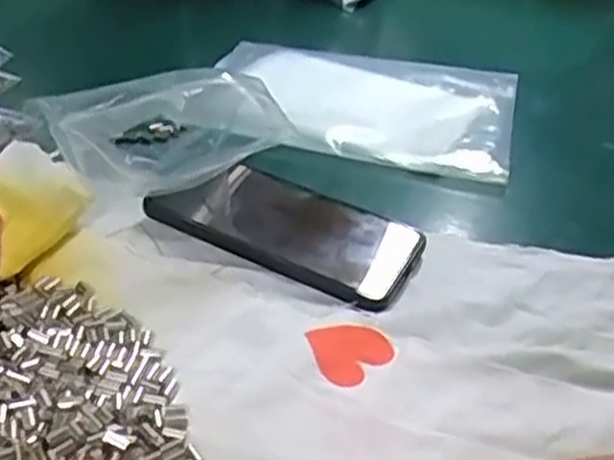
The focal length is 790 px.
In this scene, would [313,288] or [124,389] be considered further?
[313,288]

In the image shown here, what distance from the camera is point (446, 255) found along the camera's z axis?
48.7cm

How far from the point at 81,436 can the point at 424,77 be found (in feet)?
1.571

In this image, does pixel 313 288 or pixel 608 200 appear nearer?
pixel 313 288

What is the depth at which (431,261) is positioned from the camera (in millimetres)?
480

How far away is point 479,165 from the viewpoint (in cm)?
58.2

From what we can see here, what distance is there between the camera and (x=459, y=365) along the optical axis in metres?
0.403

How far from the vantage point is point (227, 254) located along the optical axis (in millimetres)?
463

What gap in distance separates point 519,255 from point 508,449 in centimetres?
15.9

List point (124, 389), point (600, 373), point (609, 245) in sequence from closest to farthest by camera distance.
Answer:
point (124, 389)
point (600, 373)
point (609, 245)

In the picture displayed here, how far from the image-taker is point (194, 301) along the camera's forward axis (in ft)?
1.384

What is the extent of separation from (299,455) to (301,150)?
0.288 metres

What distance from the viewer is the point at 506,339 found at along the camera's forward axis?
428 mm

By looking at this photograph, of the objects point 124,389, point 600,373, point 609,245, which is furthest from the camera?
point 609,245

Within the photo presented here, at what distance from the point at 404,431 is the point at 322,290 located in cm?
10.6

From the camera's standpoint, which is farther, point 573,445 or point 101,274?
point 101,274

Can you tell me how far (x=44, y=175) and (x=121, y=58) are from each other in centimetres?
55.8

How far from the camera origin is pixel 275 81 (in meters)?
0.717

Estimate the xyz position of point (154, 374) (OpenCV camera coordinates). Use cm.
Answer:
(-7.4, 7.0, 37.9)

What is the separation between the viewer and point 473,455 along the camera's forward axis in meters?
0.362

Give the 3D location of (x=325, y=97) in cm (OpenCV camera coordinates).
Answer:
(1.7, -12.0, 71.7)

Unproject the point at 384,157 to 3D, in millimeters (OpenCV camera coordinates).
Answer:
(57, -54, 589)

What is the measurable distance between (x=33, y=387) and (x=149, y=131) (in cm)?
28.1
